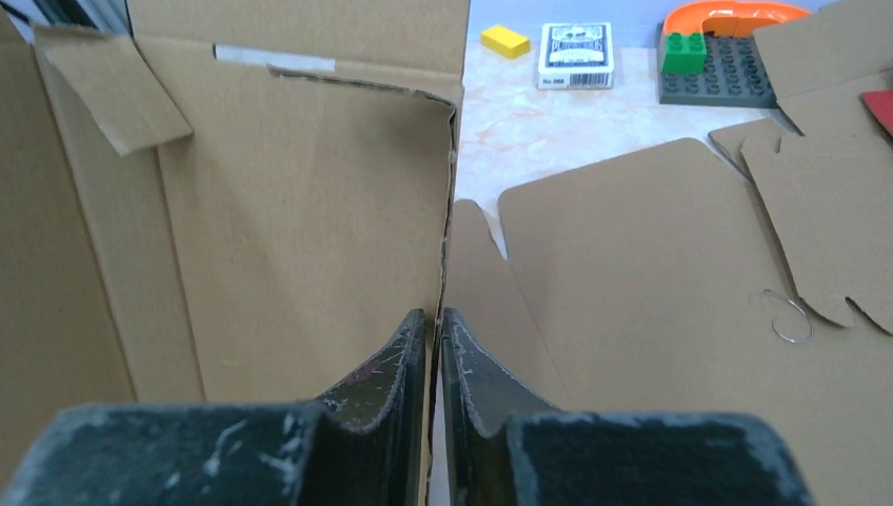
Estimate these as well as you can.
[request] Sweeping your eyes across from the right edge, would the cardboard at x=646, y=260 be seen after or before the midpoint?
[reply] before
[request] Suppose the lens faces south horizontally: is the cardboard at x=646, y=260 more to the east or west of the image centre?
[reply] west
